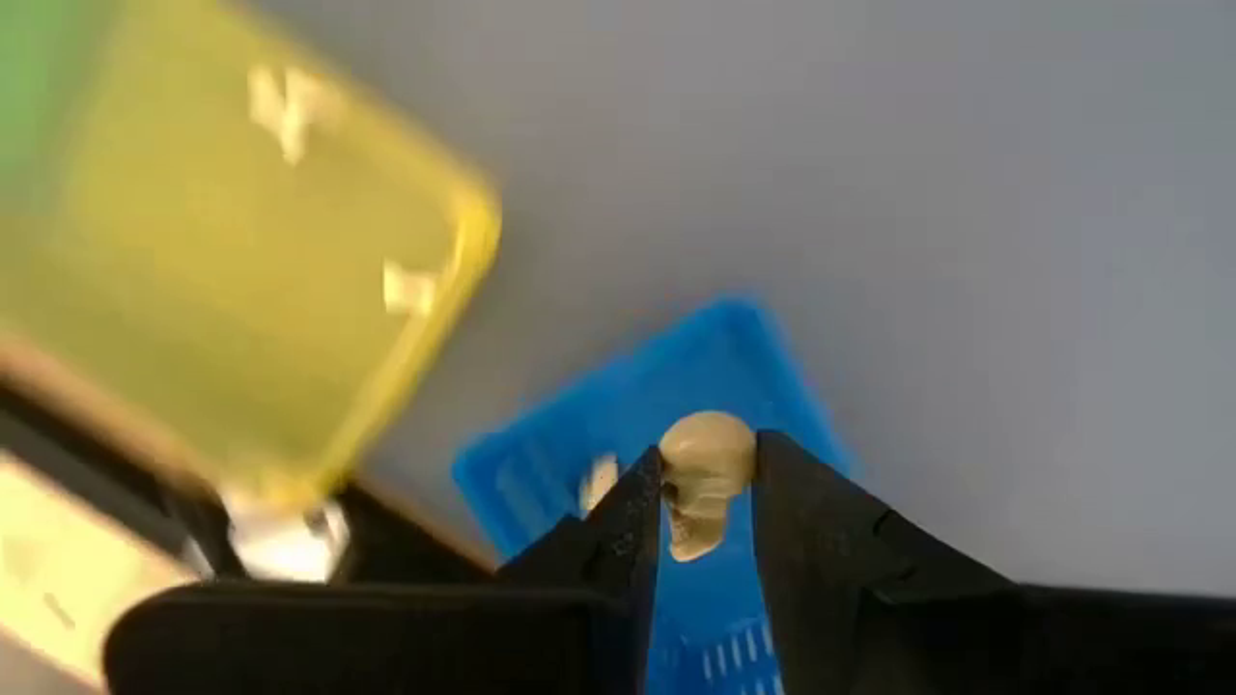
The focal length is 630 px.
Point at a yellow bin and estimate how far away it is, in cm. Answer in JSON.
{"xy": [290, 251], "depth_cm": 25.1}
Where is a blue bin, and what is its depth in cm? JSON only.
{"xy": [638, 416], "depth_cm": 24.7}
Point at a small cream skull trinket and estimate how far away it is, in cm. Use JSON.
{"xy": [703, 483], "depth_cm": 10.1}
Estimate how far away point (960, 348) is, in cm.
23.6
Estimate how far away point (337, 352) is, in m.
0.260
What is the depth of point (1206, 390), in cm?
23.1
